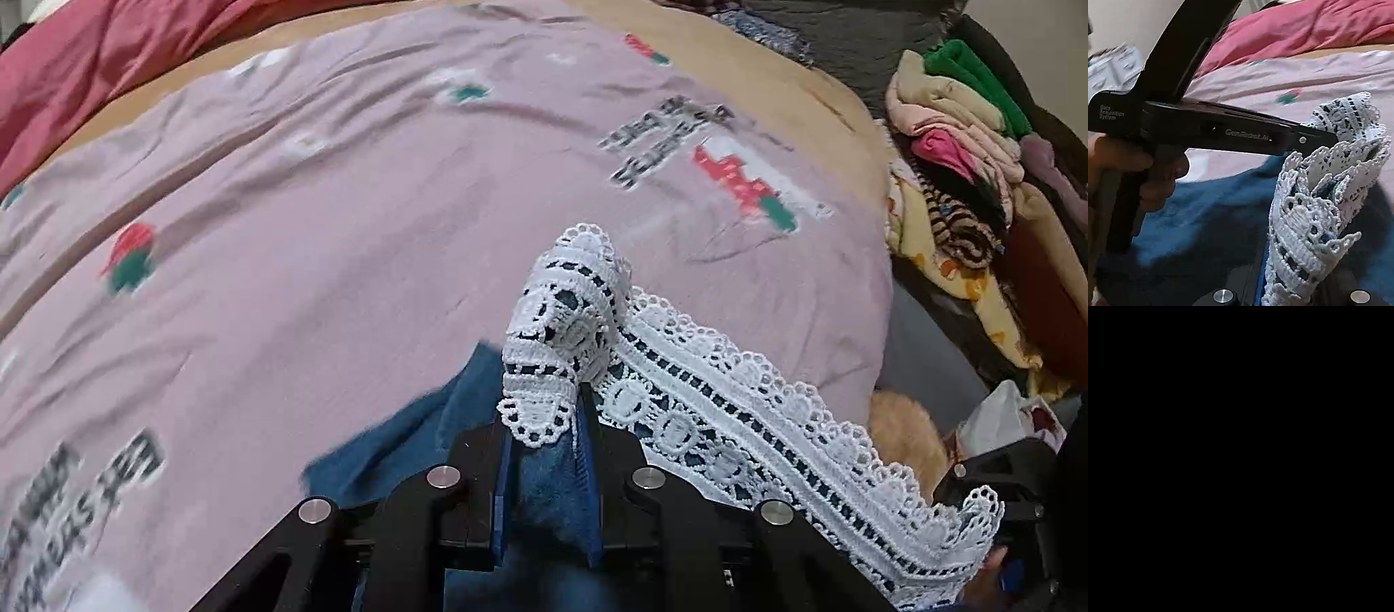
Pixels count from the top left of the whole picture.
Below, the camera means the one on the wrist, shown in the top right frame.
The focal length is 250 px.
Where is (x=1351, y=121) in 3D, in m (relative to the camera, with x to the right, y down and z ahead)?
(0.087, -0.027, 0.186)

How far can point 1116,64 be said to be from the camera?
1461mm

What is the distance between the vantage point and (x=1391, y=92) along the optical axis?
0.36m

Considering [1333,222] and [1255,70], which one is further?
[1255,70]

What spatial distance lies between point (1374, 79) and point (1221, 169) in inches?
12.42

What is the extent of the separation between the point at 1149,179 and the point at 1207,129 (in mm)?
69

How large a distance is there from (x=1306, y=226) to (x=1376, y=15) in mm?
857

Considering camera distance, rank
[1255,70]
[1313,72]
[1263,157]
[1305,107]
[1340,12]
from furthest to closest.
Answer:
[1340,12]
[1255,70]
[1313,72]
[1305,107]
[1263,157]

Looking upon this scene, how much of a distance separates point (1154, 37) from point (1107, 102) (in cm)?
247.9

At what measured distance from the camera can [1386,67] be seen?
1.396ft

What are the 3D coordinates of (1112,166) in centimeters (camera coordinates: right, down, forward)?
(-8.3, 0.6, 14.6)

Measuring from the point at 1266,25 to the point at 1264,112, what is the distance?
21.46 inches

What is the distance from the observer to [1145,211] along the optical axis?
17.3 centimetres

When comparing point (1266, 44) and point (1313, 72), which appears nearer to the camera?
point (1313, 72)

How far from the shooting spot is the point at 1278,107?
0.45 m

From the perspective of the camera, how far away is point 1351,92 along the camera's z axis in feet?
1.30

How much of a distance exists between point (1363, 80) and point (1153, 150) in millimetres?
404

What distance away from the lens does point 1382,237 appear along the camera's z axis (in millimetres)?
167

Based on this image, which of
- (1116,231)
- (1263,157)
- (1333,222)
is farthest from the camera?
(1263,157)

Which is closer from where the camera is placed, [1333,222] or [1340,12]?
[1333,222]

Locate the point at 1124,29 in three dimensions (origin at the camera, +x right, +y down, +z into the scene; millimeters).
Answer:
(-1086, -1118, 1887)

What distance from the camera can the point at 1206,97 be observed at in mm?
627

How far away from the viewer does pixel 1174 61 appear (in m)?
0.13
